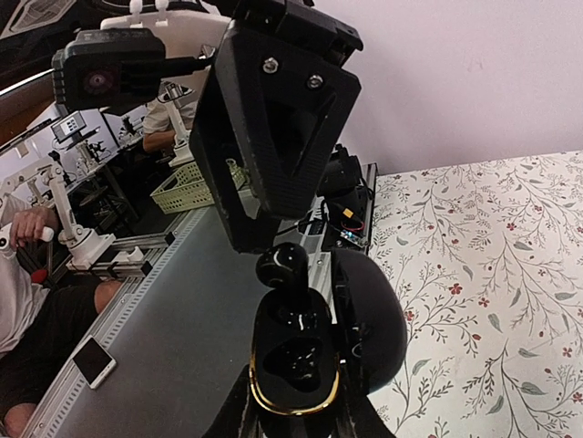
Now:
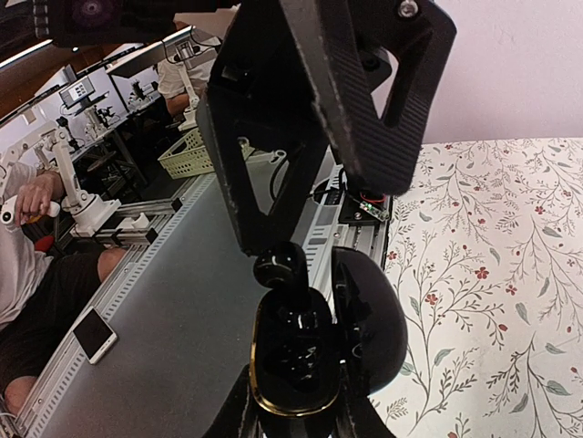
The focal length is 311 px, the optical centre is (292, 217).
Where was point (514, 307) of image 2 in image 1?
[486, 317]
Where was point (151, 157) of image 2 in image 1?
[142, 192]
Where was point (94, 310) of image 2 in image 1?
[93, 339]
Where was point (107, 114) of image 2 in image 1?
[98, 149]
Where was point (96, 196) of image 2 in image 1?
[91, 230]
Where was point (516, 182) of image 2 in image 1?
[489, 202]
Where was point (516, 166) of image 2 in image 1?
[489, 187]
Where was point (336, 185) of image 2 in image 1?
[319, 216]
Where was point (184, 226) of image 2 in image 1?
[177, 259]
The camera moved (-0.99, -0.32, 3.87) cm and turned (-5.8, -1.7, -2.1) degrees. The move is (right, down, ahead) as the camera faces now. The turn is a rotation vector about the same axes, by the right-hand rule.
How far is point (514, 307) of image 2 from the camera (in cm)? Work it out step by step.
Same point in image 1: (486, 317)
Lens distortion: too large to triangulate
Estimated depth: about 28.7 cm
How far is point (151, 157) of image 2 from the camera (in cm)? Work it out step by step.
Same point in image 1: (142, 192)
Lens distortion: too large to triangulate
Estimated depth: about 361.6 cm
